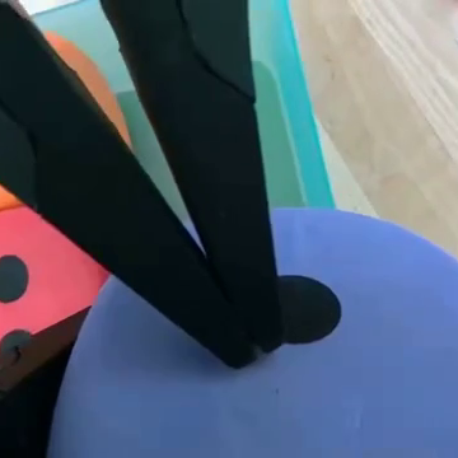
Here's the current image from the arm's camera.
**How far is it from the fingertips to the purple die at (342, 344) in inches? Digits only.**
1.3

